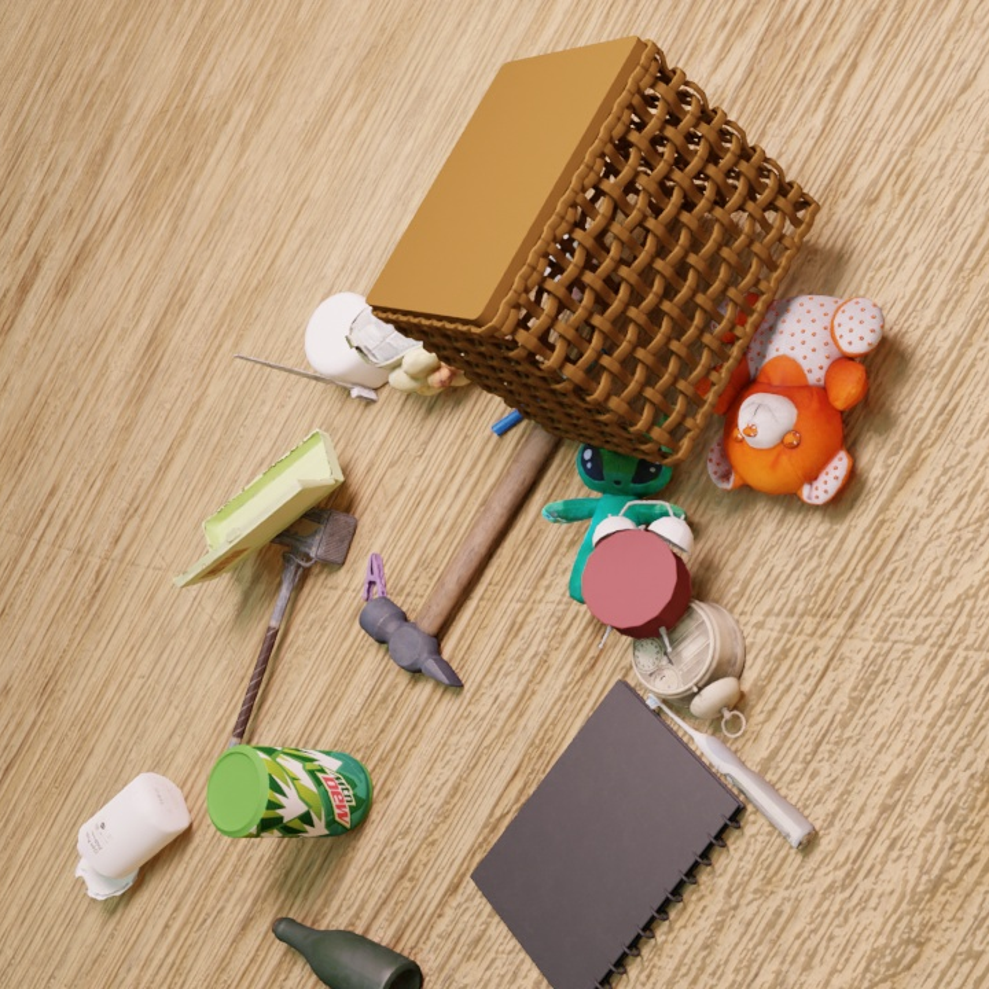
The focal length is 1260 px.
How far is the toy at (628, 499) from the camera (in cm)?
111.6
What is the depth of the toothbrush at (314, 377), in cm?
128.2
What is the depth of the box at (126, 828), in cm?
135.6
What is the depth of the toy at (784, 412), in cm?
103.7
